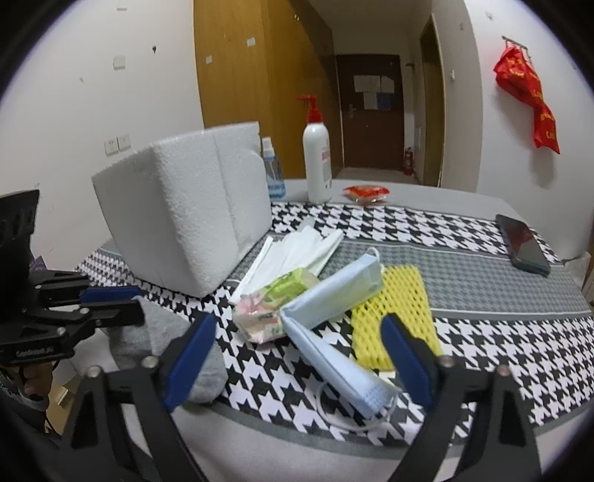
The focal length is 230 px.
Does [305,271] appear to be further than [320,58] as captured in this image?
No

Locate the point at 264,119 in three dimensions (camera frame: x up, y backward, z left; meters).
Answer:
(0.874, -1.300, 0.214)

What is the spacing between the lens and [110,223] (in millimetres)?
218

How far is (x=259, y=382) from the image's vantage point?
0.145 meters

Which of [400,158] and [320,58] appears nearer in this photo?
[320,58]

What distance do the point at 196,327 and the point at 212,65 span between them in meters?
1.812

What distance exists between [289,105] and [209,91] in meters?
0.624

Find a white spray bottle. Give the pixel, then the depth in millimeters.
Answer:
(317,163), 368 millimeters

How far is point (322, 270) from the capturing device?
0.819 ft

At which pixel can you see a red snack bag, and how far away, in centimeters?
(366, 193), 38.1 centimeters

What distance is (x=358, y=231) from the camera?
0.312 meters

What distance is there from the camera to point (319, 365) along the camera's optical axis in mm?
112

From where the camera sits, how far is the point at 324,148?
1.196ft

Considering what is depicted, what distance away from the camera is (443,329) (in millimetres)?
159

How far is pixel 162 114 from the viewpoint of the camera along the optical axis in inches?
41.73

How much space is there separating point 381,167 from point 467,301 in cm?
384.6

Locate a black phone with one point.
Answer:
(522,245)

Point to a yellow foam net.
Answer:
(395, 308)

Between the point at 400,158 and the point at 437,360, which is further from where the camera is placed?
the point at 400,158

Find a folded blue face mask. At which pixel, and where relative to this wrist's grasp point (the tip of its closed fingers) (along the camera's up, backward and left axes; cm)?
(334, 297), offset (0.5, -2.4, -2.4)

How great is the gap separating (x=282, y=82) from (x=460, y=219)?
5.168 feet

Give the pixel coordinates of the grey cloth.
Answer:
[174,334]

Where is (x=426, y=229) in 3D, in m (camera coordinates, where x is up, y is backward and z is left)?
(0.034, -0.299, -0.191)
